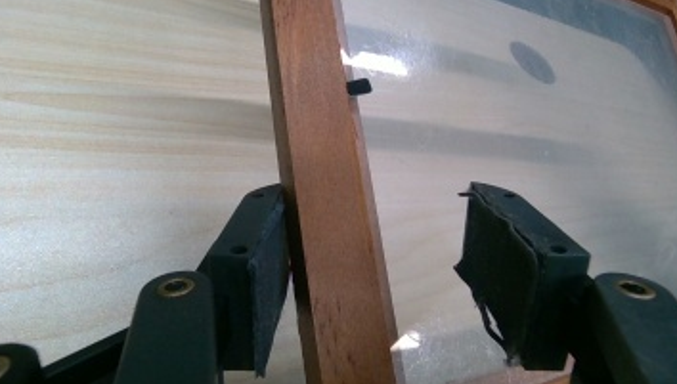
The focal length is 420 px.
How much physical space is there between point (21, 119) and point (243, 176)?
2.97 inches

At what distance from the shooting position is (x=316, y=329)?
0.09 meters

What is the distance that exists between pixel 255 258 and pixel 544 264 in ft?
0.17

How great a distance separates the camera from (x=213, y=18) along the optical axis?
208 millimetres

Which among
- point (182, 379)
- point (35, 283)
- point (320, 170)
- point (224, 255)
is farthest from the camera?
point (35, 283)

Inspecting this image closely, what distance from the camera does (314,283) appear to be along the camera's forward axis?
0.09m

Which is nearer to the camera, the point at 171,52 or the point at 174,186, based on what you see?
the point at 174,186

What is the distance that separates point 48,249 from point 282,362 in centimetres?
7.8

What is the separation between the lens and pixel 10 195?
4.94 inches

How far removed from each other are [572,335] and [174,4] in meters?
0.21

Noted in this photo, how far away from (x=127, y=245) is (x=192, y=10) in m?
0.13

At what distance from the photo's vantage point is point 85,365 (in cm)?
6.2

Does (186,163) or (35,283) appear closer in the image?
(35,283)

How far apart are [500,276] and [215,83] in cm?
14.9

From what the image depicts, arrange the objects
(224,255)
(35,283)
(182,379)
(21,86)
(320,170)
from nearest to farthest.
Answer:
(182,379), (224,255), (320,170), (35,283), (21,86)

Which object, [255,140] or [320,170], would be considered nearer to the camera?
[320,170]

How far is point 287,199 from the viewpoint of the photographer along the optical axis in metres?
0.10

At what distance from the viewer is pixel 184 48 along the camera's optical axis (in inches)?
7.43

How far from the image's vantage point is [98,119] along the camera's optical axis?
15.1 cm

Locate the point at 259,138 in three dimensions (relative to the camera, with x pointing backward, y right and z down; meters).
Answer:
(-0.179, -0.034, -0.023)

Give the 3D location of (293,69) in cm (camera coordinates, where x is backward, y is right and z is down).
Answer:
(-10.1, -1.1, -3.0)

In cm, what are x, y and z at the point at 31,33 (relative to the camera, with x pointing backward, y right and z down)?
(-15.9, -11.7, -6.0)

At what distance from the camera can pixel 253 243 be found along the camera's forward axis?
7.6 cm
